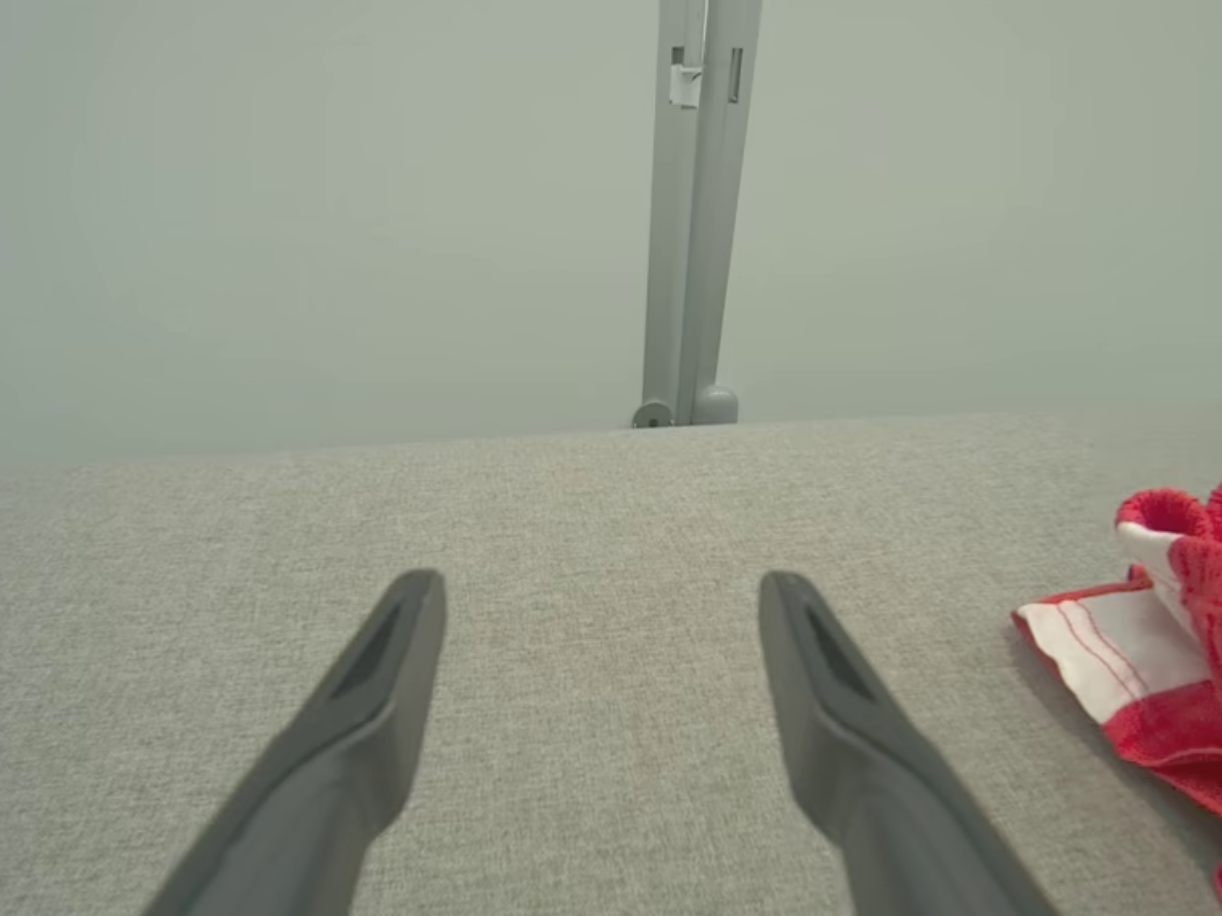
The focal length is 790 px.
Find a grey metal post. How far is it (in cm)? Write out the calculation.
Pixel: (689, 210)
Endpoints: (650, 211), (737, 216)
Size in the image = √((737 - 650)² + (216 - 211)²) = 87 px
Real size ≈ 7.1 cm
Depth = focal length · real size / size in the image = 790 · 7.1 / 87 = 64.5 cm
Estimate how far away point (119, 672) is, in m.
0.232
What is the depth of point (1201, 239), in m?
0.670
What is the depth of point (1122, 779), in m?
0.199
